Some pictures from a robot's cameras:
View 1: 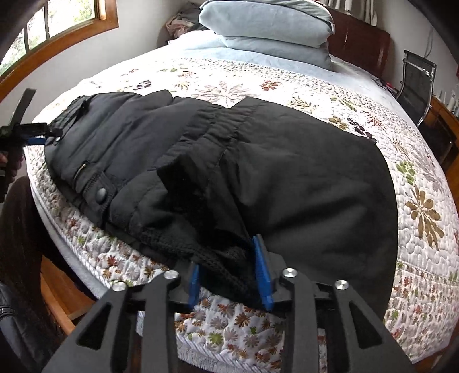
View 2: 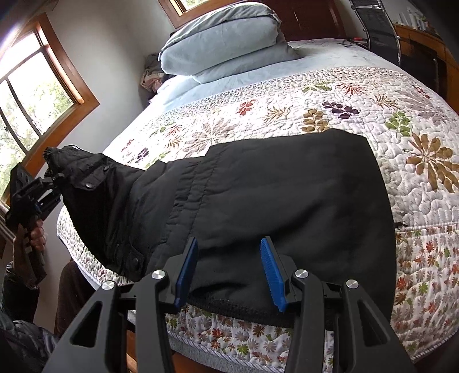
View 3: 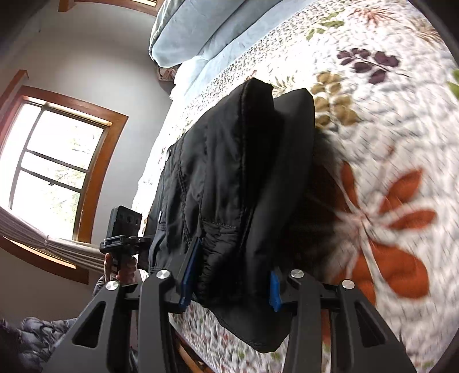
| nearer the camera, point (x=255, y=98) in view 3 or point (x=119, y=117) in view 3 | point (x=255, y=98) in view 3 |
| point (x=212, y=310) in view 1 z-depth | 13.3 cm |
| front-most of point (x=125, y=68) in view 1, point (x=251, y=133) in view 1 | point (x=251, y=133) in view 1 |
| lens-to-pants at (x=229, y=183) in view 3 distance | 10.7 cm |
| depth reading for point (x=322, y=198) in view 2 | 13.7 cm |
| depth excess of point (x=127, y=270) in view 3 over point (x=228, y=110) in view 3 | 20.3 cm |
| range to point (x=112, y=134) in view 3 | 138.3 cm |
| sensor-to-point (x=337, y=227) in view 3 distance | 11.7 cm |
